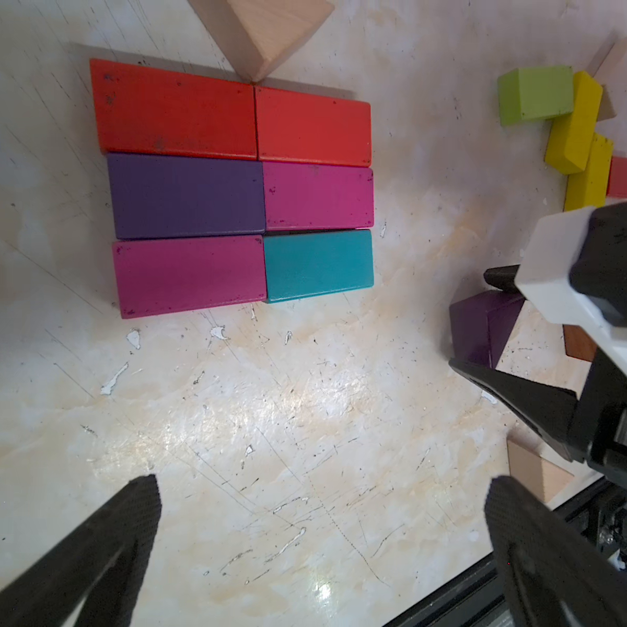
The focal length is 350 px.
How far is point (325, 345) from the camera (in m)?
0.20
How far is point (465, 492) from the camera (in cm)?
27.2
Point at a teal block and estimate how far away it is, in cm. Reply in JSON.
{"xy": [316, 264], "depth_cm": 17.3}
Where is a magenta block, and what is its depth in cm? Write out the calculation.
Pixel: (194, 273)
Opposite edges: (116, 280), (264, 264)
Size in pixels = sqrt((264 - 116)^2 + (280 - 264)^2) = 149 px
Real size ≈ 5.9 cm
Depth = focal length * real size / size in pixels = 350 * 5.9 / 149 = 13.9 cm
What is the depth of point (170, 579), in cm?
17.4
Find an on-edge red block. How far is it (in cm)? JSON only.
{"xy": [163, 112], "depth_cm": 13.6}
